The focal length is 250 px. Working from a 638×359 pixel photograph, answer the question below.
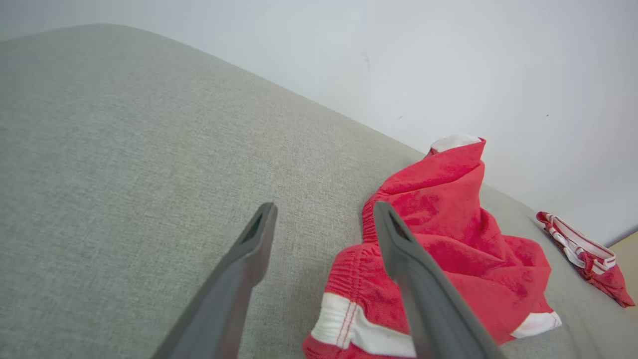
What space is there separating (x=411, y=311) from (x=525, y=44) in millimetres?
769

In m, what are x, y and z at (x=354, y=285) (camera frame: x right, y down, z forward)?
(0.018, 0.057, 0.121)

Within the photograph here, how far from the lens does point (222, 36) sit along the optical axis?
54.1 cm

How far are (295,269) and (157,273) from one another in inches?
3.17

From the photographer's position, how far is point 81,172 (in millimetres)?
146

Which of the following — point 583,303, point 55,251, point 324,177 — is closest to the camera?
point 55,251

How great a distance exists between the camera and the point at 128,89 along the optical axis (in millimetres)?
224

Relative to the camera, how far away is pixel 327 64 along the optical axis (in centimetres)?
58.3

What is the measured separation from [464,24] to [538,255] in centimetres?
52.4

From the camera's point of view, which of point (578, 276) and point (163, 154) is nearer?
point (163, 154)

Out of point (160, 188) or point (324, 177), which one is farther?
point (324, 177)

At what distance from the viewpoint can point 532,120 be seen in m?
0.690

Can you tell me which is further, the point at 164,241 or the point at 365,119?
the point at 365,119

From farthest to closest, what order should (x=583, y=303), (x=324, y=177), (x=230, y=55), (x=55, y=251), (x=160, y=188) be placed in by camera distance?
(x=230, y=55) > (x=583, y=303) > (x=324, y=177) > (x=160, y=188) > (x=55, y=251)

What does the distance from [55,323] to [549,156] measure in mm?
1112

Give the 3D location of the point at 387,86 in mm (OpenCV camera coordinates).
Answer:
(176, -215, 621)

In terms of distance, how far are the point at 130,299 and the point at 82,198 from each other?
0.067 metres

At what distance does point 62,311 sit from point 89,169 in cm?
8.6

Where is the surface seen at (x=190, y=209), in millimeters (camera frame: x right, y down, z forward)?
(-85, 26, 161)

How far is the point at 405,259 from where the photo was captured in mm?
74

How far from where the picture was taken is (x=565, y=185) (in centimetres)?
86.4

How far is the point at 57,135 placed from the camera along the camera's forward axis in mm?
156

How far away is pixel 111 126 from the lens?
0.594 ft
